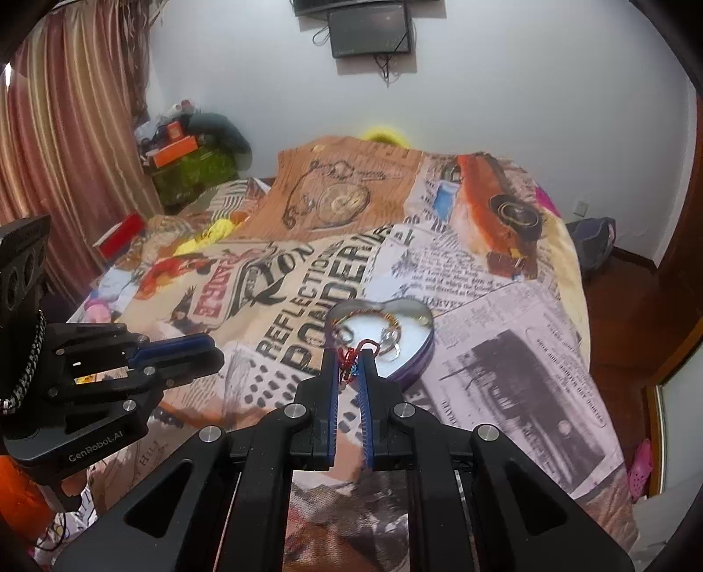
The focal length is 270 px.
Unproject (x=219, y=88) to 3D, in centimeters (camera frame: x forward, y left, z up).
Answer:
(127.1, 80.6, 132.1)

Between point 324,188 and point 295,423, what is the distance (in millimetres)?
628

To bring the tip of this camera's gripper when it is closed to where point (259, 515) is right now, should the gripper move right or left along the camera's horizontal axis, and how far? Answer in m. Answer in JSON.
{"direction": "left", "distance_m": 0.018}

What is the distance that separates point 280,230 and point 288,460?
0.587 metres

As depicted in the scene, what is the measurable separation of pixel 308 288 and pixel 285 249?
0.229 m

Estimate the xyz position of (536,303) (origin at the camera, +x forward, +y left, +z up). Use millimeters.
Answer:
(256, -225, -14)

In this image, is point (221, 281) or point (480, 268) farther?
point (221, 281)

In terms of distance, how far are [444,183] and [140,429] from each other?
0.752 metres

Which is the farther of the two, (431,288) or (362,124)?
(362,124)

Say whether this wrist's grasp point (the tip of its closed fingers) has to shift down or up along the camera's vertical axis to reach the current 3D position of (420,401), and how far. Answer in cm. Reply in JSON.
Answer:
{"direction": "down", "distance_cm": 5.3}

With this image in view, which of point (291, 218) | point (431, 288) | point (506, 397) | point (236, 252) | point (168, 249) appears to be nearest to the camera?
point (506, 397)

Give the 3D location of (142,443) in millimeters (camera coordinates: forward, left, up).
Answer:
(171, 186, -141)

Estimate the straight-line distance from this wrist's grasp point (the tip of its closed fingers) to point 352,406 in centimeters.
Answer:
10.0

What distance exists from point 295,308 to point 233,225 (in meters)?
0.521

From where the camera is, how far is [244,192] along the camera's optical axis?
1.031m

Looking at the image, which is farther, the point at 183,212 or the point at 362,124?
the point at 362,124

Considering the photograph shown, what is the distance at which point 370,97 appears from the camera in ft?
3.734

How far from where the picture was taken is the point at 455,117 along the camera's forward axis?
1067mm

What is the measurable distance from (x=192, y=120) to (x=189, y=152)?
0.217 m

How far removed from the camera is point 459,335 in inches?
9.88

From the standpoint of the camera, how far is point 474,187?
0.611 metres

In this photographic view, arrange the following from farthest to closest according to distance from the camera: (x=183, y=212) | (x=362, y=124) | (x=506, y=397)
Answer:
(x=362, y=124), (x=183, y=212), (x=506, y=397)

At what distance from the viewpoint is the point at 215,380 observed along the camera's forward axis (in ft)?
0.749

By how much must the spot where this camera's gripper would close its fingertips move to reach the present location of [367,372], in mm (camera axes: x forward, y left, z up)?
(-31, -8, 6)

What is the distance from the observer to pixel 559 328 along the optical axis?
22.3cm

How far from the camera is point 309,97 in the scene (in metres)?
1.222

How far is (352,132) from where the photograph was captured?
131.5 centimetres
